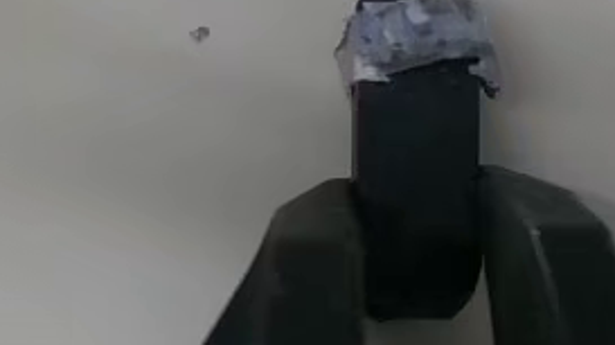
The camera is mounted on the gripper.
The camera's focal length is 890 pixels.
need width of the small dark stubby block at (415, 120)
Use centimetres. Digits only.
1.3
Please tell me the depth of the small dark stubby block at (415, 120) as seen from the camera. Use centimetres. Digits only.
9.3
